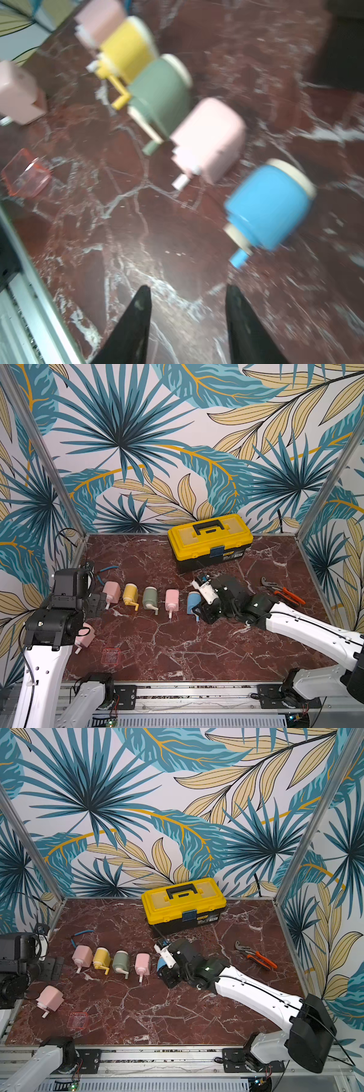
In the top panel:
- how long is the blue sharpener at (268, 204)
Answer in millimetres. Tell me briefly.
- 82 mm or so.
